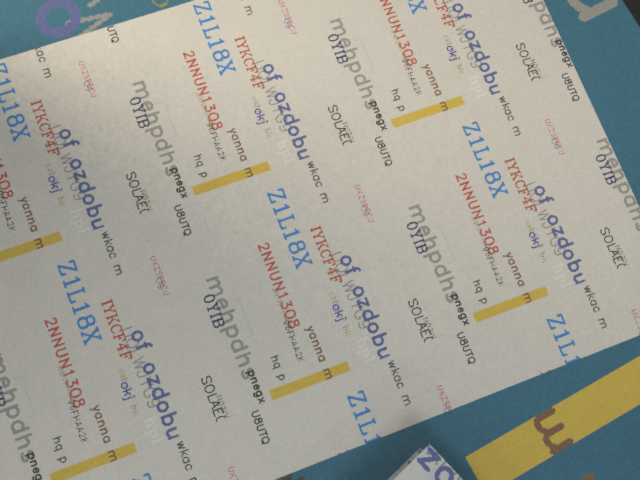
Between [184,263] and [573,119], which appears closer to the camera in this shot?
[184,263]

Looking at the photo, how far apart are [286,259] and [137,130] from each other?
8.6 centimetres

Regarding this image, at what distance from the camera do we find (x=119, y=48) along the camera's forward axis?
497 millimetres

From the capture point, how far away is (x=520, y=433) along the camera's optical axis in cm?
47.3

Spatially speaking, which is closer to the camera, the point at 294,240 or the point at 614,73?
the point at 294,240

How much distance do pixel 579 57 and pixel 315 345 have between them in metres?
0.183

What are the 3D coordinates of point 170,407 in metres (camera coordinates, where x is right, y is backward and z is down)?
(-0.061, -0.459, 0.068)

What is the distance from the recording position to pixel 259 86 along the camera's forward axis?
0.499m

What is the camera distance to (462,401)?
0.473m

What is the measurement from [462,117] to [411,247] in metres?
0.066

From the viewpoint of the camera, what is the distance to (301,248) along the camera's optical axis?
18.99 inches

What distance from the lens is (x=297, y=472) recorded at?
0.459m

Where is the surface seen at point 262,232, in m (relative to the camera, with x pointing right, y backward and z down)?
(-0.025, -0.482, -0.003)

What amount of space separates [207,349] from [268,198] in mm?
71

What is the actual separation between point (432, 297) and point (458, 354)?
0.027 metres

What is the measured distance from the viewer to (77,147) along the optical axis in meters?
0.483

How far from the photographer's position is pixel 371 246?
48.6cm

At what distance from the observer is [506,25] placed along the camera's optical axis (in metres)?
0.520

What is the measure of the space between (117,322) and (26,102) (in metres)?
0.105

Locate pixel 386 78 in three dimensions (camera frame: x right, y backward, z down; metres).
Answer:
(0.030, -0.507, -0.073)
